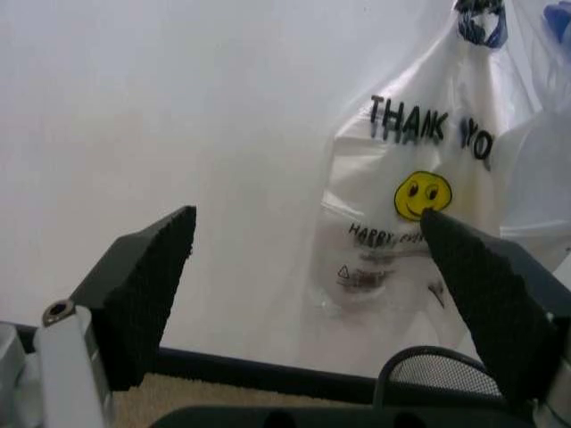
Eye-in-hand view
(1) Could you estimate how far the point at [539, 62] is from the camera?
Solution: 40.1 cm
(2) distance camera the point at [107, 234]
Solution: 49.7 cm
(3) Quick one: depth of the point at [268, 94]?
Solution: 43.8 cm
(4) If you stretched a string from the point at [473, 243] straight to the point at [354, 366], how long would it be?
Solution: 56.1 cm
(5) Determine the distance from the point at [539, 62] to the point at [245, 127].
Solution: 42.3 cm
